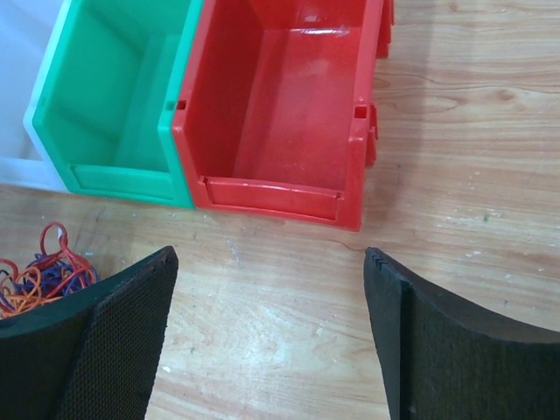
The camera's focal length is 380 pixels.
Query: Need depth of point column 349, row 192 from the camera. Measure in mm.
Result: 221
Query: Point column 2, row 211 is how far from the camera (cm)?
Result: 37.9
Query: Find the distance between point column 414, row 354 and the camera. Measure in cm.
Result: 9.1
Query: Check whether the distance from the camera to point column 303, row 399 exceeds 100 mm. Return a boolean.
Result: True
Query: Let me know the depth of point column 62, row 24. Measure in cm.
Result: 29.2
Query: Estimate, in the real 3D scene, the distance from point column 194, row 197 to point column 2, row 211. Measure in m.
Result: 0.245
